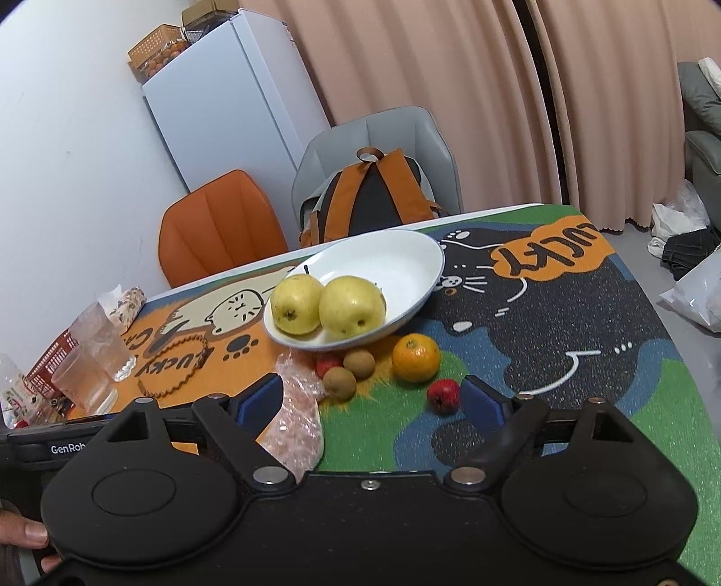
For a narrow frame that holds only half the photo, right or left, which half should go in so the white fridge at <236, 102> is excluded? right
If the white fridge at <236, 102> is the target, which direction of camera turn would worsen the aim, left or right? right
